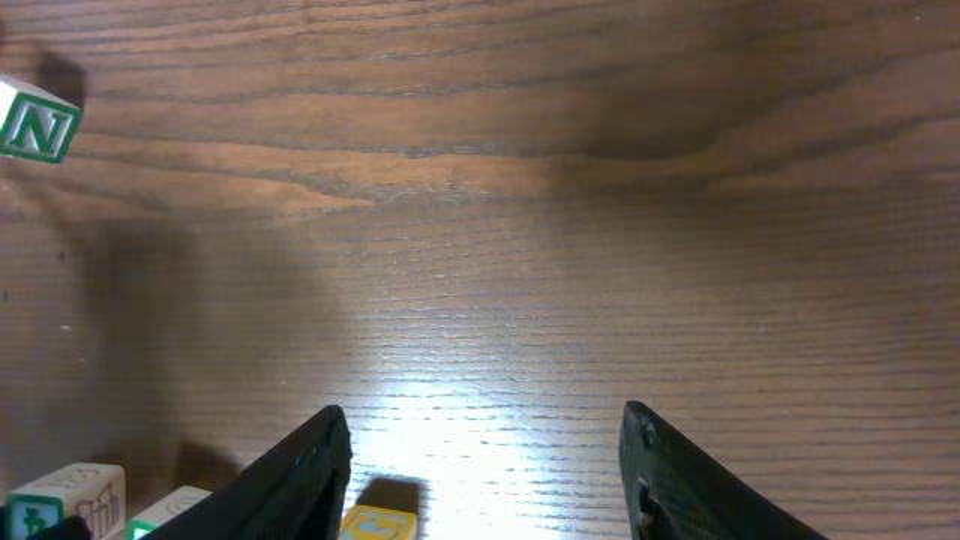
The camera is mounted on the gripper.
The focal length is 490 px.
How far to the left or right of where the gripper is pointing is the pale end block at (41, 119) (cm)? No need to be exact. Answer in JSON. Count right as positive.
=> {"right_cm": -20}
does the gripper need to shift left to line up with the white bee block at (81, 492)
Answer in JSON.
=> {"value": true}
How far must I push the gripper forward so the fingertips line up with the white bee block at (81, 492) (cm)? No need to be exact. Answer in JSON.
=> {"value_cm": 8}
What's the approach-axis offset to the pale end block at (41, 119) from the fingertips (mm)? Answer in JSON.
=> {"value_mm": 153}
